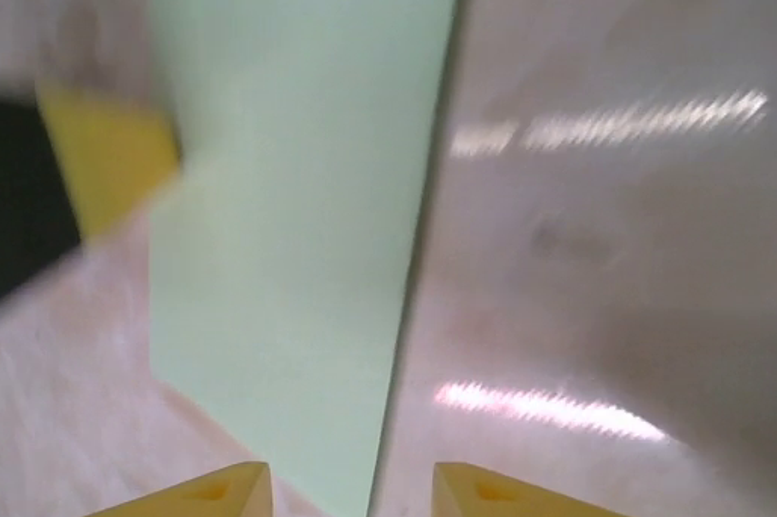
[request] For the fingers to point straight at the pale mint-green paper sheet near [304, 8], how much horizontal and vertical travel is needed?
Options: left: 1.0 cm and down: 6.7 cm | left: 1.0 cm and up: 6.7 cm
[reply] left: 1.0 cm and up: 6.7 cm
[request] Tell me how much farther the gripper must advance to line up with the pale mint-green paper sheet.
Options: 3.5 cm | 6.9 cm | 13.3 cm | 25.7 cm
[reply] 6.9 cm
